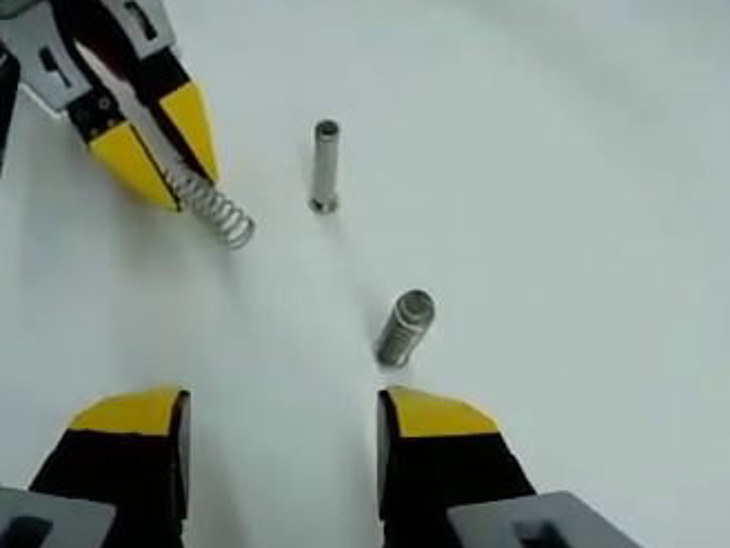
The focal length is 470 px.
Q1. Where along the depth axis is the bare pin seen at column 325, row 167, counting from the camera?
A1. About 22.7 centimetres.

Q2. Any idea how far the point at column 646, row 183 is from the bare pin seen at column 325, row 167?
A2. Around 24.4 centimetres.

Q3. Which of these two is further from the camera: the point at column 646, row 183, the point at column 513, row 63?
A3. Looks like the point at column 513, row 63.

Q4. I'd like to know the distance between the point at column 76, row 316 and the point at column 222, row 32.
A4. Straight line: 25.9 centimetres.

Q5. i need the depth for the point at column 178, row 249
A5. Depth: 23.7 centimetres.

Q6. Depth-wise, which is further back, the point at column 222, row 32 or the point at column 76, row 316?
A6. It's the point at column 222, row 32.

Q7. Check whether the distance from the camera to the point at column 227, row 92 is below 20 centimetres.
A7. no

